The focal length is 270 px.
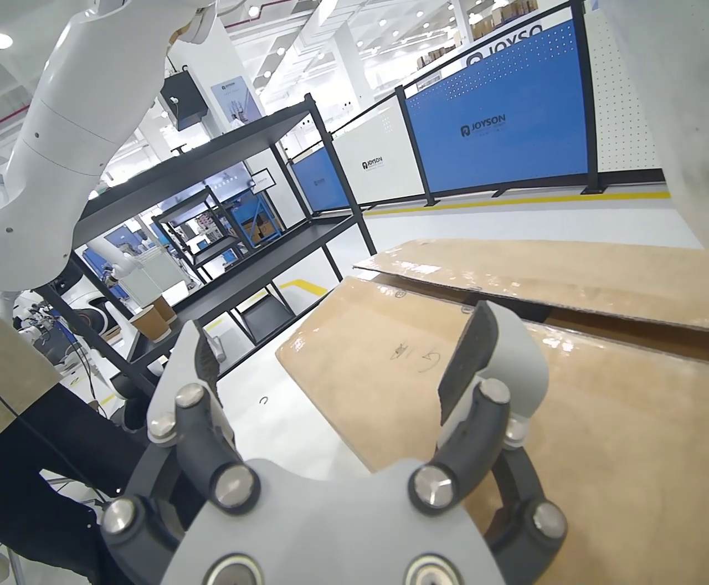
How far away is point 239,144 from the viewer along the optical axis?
682 mm

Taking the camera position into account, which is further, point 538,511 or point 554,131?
point 554,131

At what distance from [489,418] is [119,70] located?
13.32 inches

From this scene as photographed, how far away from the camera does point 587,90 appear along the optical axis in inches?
51.51

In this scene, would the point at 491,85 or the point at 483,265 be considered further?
the point at 491,85

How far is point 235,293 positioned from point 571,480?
73.7cm

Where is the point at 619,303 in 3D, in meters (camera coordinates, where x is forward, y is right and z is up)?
(0.133, 0.144, -0.005)

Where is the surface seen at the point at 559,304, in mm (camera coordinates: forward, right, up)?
(147, 121, -6)

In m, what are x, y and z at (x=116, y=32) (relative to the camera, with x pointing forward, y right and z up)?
(0.183, -0.179, 0.205)

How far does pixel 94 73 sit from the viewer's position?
190mm

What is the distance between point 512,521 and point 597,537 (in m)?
0.053

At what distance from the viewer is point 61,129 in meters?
0.197

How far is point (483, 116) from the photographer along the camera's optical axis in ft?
5.866

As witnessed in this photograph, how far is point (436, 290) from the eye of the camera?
0.228 metres

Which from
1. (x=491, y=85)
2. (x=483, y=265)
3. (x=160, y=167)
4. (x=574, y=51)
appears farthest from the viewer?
(x=491, y=85)

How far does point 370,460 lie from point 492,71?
2.267m

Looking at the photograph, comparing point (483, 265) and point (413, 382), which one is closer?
point (413, 382)

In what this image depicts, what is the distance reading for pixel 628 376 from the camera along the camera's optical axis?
0.113 meters

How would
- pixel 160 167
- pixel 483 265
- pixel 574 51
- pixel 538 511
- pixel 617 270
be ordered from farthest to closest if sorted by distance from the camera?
pixel 574 51, pixel 160 167, pixel 483 265, pixel 617 270, pixel 538 511

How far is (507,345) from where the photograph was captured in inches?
3.06

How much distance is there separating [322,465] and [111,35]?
1.525 feet

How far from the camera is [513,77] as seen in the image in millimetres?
1521

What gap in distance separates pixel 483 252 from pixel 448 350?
12.7cm
